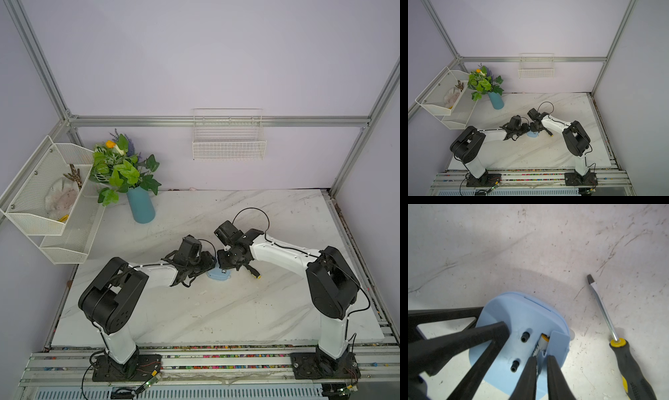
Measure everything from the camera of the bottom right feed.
[request] Less than 300 millimeters from the camera: is that where the marble tabletop at (538, 246) is?
[reply] Yes
[request] please estimate depth for the screwdriver at (629, 365)
Report lengths in millimetres. Reply in plain English.
[reply] From the lens, the screwdriver at (629, 365) is about 113 millimeters away.
[request] depth from camera for the battery cover at (559, 342)
Report lengths in millimetres. Reply in plain English.
[reply] Along the camera's viewing axis, the battery cover at (559, 342) is 95 millimeters out.
[request] Kindly provide the distance between the alarm at (521, 312) and the marble tabletop at (538, 246). Report lengths in millimetres. Reply in plain English.
[reply] The real-world distance between the alarm at (521, 312) and the marble tabletop at (538, 246) is approximately 73 millimeters.
[request] camera to the surface at (523, 274) distance pls
Report lengths in millimetres. Reply in plain English.
[reply] The surface at (523, 274) lies at roughly 131 millimeters from the camera.
[request] Under 200 millimeters from the camera, the alarm at (521, 312)?
[reply] Yes
[request] Is the surface at (440, 269) set back farther from the camera than the surface at (627, 278)?
[reply] Yes
[request] Distance from camera to the surface at (537, 249): does it exceed 200 millimeters?
[reply] No
